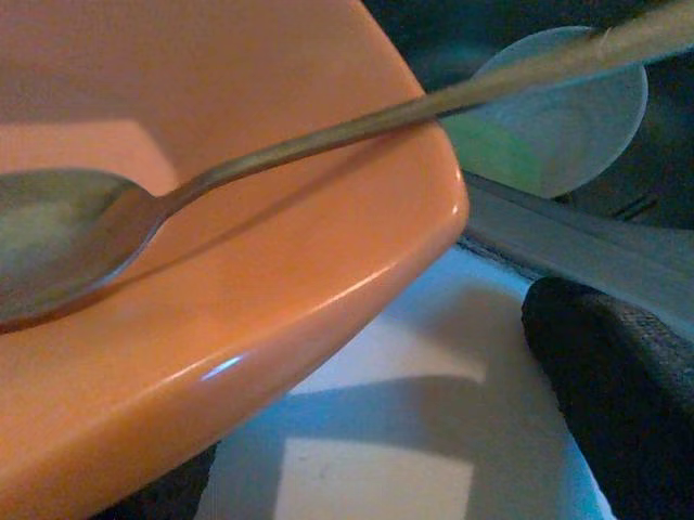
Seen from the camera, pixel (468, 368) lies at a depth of 9.9 centimetres.
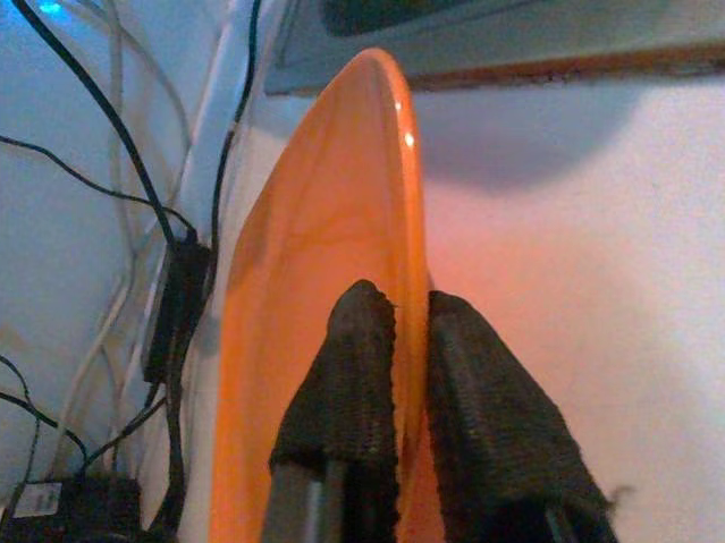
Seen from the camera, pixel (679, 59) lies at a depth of 10.2 centimetres.
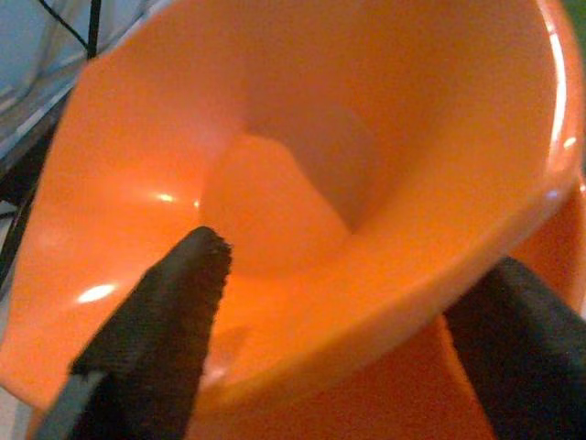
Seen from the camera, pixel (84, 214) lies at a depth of 18.3 centimetres.
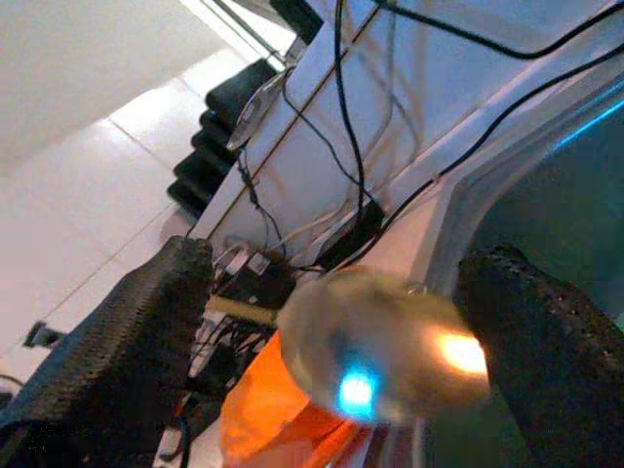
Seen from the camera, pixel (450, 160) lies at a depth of 49.7 centimetres.
